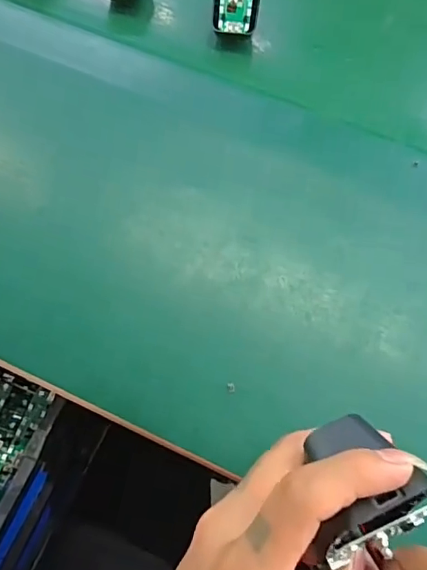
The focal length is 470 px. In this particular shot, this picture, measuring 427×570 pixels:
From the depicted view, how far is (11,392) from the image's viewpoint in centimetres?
42.5

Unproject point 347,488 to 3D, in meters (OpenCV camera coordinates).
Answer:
(0.047, 0.071, 0.172)

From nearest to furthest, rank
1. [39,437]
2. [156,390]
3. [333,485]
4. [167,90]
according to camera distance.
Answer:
[333,485] → [156,390] → [39,437] → [167,90]

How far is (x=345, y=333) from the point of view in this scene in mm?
346

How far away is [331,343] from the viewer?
1.123ft

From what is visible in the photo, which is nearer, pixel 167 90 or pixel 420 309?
pixel 420 309

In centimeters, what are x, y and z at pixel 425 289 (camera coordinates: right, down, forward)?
(16.0, 0.3, 35.9)

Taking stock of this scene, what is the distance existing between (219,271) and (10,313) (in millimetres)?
155

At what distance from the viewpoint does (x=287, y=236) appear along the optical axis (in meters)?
0.373

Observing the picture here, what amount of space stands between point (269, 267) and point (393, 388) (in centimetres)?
12.2

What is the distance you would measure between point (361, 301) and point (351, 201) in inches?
3.34

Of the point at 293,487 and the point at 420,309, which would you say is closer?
the point at 293,487

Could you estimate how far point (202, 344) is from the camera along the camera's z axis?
0.345 metres

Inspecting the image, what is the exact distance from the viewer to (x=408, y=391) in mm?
336

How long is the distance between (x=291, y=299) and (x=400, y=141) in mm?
185

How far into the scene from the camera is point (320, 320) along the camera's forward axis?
0.348 meters

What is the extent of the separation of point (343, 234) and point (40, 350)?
245 mm

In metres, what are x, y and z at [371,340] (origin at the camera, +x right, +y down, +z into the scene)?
(0.114, 0.040, 0.346)

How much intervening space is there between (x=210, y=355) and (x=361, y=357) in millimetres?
107

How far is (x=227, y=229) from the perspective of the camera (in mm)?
377

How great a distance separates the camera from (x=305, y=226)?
1.236 feet

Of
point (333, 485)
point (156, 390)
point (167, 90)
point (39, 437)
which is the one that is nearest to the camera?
point (333, 485)
